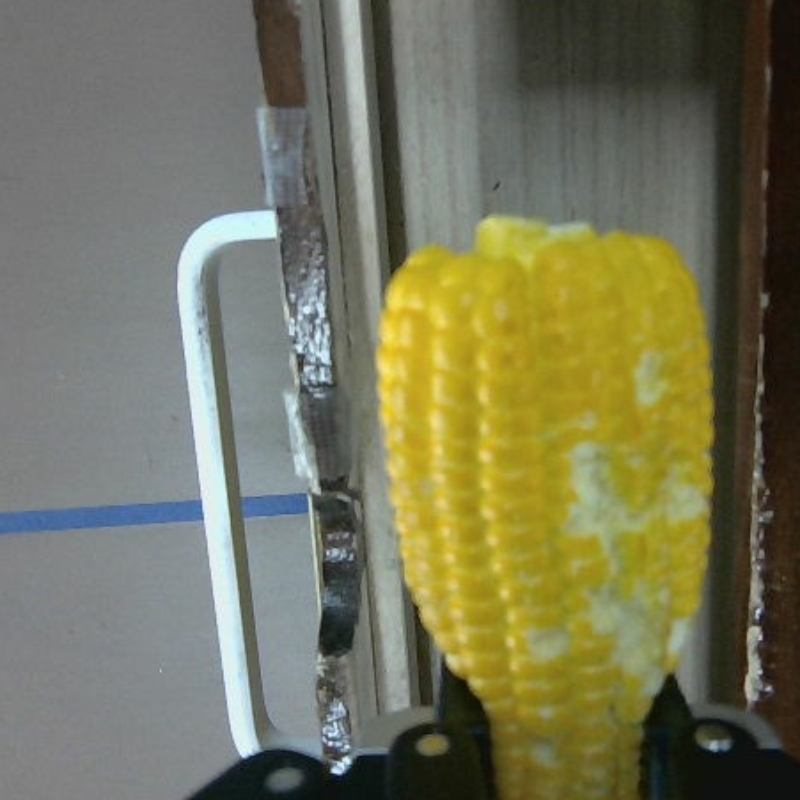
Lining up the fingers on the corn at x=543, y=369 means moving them 0.4 cm left and 6.4 cm up.
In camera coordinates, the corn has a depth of 10.9 cm.
